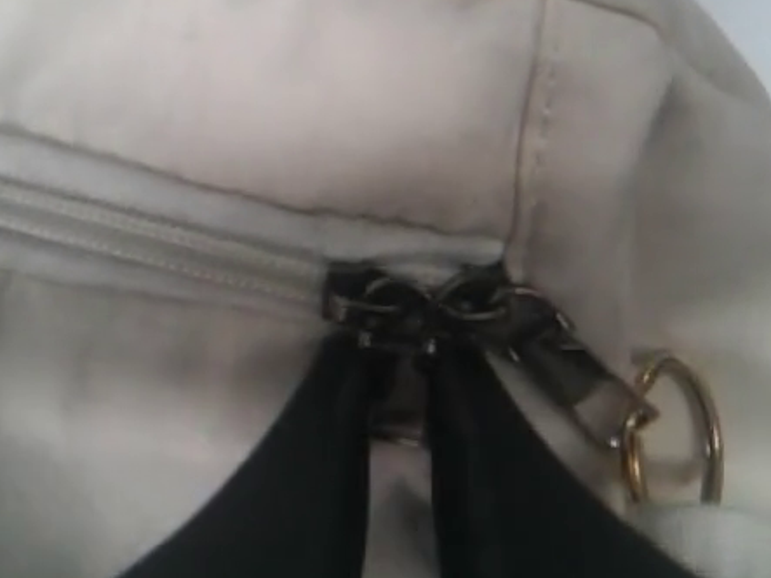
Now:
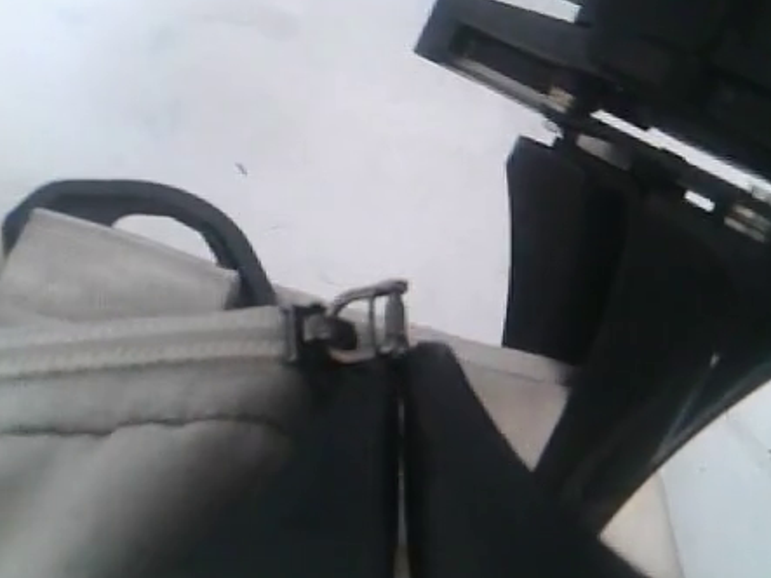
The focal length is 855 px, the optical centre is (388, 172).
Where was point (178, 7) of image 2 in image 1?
out of view
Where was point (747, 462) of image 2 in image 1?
out of view
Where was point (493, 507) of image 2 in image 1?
on the gripper
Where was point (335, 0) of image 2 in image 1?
out of view
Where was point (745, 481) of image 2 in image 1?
out of view
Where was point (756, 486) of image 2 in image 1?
out of view
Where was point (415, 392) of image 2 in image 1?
on the gripper
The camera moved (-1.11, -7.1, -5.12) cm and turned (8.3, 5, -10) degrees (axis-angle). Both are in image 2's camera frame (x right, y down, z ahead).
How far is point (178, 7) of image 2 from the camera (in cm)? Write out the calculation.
Same point in image 1: out of view, so can't triangulate
Depth by eye ≈ 53.6 cm
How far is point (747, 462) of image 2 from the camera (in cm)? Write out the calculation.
Same point in image 1: out of view, so can't triangulate
Depth by eye ≈ 38.5 cm
